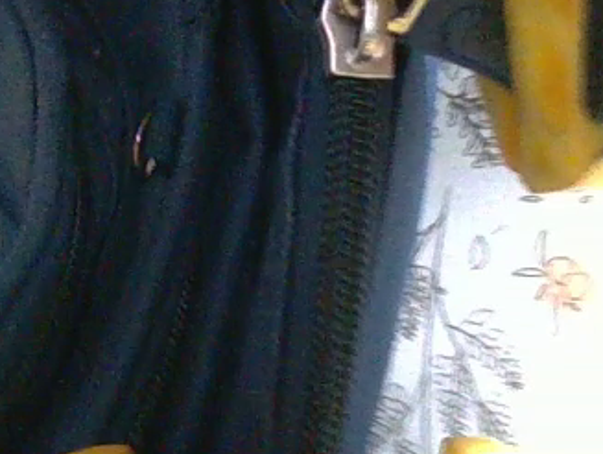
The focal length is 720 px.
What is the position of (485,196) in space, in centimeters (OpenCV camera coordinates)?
(3.6, -0.6, 14.4)

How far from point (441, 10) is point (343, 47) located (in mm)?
12

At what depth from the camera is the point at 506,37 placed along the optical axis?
8.7 centimetres

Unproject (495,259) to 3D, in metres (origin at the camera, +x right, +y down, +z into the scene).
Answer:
(0.037, 0.006, 0.140)

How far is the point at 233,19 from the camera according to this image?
12.0 cm

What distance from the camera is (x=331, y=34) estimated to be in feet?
0.288

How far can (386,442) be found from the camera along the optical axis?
14.2 cm

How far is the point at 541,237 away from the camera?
5.43 inches

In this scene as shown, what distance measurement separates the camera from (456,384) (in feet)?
0.454

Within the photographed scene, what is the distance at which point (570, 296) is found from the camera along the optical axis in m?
0.134

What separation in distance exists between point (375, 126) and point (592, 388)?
0.232 ft

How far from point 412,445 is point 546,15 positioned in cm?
9.3

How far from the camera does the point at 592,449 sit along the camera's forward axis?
0.417ft

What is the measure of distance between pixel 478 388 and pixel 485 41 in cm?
7.3

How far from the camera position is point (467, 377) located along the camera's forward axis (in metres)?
0.138

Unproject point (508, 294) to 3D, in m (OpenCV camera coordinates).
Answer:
(0.039, 0.013, 0.138)
